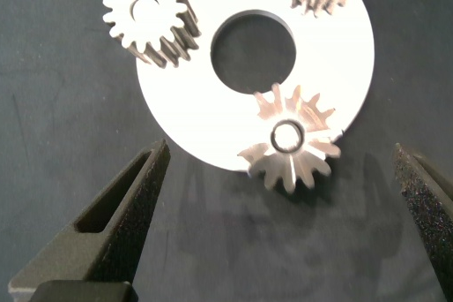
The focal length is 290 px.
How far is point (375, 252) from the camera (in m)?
0.174
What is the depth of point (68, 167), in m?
0.178
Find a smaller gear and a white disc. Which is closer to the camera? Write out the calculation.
Smaller gear: pixel (155, 30), depth ≈ 14.2 cm
White disc: pixel (204, 114), depth ≈ 17.2 cm
Comparison: 14.2 < 17.2
Closer to the camera: smaller gear
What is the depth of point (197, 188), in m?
0.176
